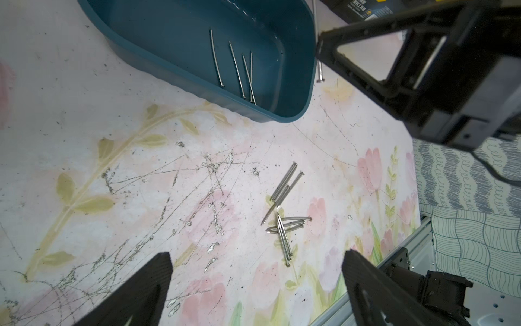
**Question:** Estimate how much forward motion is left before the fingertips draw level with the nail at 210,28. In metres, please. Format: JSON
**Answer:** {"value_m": 0.225}

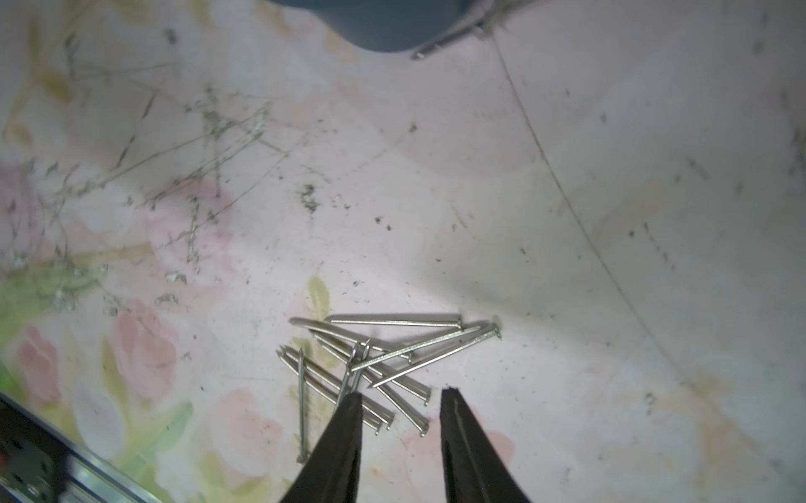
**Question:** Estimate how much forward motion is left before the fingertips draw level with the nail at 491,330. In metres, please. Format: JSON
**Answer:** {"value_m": 0.041}

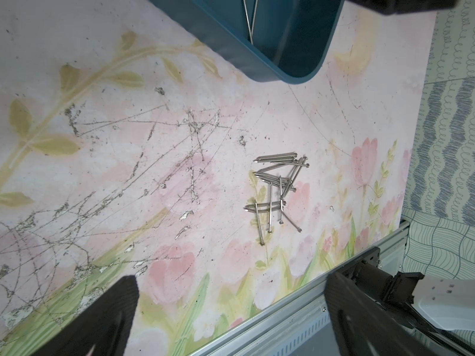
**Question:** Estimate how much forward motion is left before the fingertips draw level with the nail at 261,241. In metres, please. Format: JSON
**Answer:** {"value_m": 0.165}

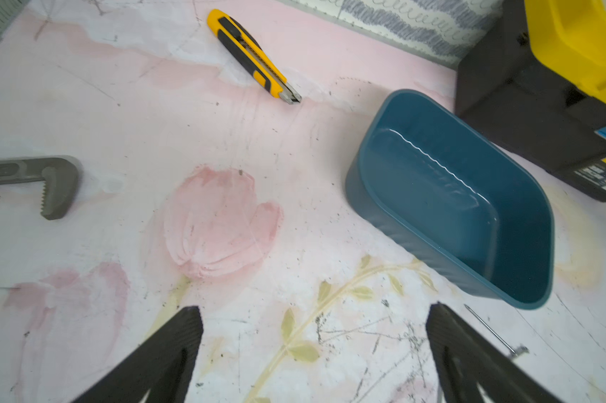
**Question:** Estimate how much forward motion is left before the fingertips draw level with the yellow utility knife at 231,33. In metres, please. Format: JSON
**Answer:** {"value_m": 0.284}

